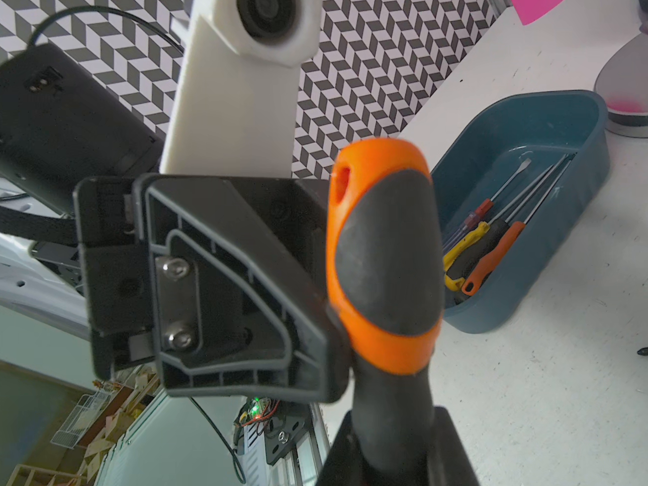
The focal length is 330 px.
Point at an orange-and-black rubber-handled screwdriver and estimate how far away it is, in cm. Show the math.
Pixel: (375, 203)
Opposite edges: (344, 327), (440, 323)
Apparent span = √((440 - 344)² + (327 - 323)²) = 96 px
Actual span ≈ 1.8 cm
Distance = focal length × actual span / apparent span = 330 × 1.8 / 96 = 6.2 cm
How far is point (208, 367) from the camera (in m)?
0.096
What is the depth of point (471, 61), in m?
0.606
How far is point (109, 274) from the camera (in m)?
0.113
